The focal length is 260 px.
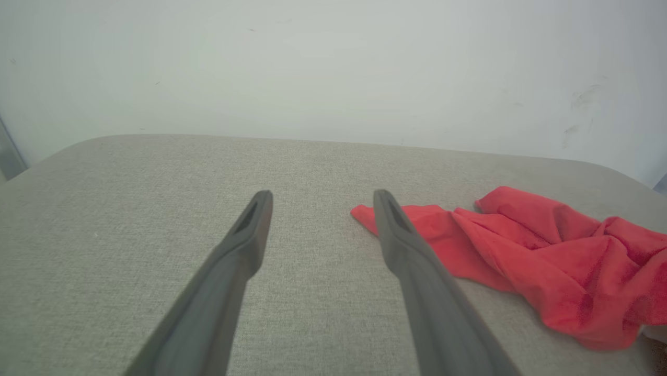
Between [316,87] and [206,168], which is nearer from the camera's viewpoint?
[206,168]

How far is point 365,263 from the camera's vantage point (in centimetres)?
23.0

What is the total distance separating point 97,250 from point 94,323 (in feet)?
0.236

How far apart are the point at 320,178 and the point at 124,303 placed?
0.230 metres

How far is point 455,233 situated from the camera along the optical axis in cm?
22.6

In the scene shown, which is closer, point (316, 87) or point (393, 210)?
point (393, 210)

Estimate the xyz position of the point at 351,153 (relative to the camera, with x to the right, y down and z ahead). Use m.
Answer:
(0.029, -0.058, 0.419)

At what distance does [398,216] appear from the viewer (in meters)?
0.089

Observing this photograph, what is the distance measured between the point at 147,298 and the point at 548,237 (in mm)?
346

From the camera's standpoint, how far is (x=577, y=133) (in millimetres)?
682

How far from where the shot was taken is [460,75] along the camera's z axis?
0.573 m

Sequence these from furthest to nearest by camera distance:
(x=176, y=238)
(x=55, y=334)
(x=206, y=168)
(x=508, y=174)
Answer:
(x=508, y=174) → (x=206, y=168) → (x=176, y=238) → (x=55, y=334)

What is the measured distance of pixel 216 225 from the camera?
0.248 meters

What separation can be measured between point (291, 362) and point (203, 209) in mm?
174

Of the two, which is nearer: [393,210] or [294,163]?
[393,210]

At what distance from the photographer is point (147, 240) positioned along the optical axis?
0.225 meters

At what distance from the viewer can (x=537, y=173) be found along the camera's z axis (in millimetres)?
430

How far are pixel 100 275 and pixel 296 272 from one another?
15.5 centimetres

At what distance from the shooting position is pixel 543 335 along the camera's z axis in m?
0.196

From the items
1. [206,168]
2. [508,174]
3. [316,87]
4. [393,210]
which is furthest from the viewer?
[316,87]

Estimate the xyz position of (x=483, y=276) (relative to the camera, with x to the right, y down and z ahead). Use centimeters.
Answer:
(12.9, 7.6, 21.9)

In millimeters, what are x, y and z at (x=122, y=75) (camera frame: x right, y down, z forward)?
(-448, -238, 509)

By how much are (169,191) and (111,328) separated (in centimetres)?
15.3
